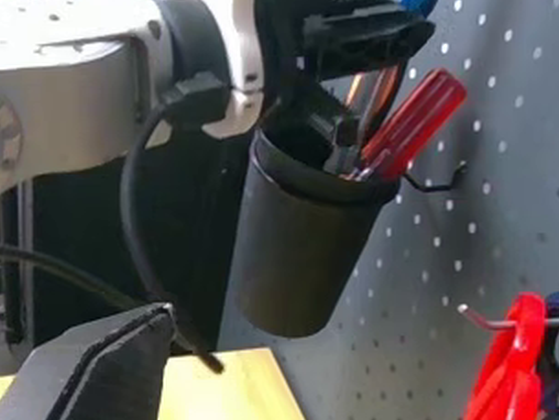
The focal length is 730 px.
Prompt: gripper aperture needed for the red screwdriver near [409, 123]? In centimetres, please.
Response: 2.3 centimetres or so.

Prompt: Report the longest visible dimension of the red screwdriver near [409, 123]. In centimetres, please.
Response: About 6.4 centimetres, I think.

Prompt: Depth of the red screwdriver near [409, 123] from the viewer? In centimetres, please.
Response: 36.8 centimetres, roughly.

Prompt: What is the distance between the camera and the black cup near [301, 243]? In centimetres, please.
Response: It's 37.7 centimetres away.

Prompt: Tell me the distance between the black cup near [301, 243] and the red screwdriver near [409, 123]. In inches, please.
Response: Close to 3.3 inches.

